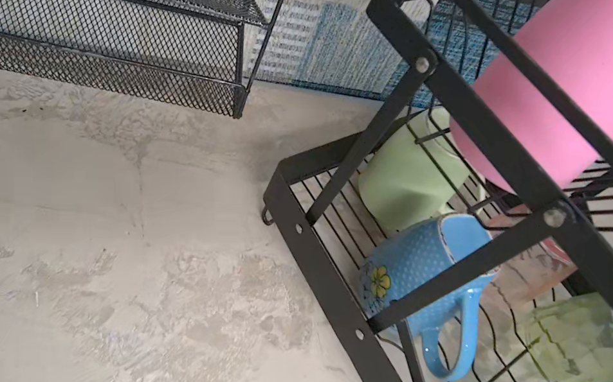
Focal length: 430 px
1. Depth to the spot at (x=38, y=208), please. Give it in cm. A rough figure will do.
Close to 36 centimeters.
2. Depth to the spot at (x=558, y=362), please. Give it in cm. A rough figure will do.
Close to 43 centimeters.
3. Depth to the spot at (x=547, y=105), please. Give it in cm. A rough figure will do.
Close to 22 centimeters.
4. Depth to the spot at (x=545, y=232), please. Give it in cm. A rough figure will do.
Close to 22 centimeters.
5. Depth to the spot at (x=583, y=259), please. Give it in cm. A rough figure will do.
Close to 21 centimeters.
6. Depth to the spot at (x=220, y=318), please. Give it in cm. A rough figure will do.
Close to 37 centimeters.
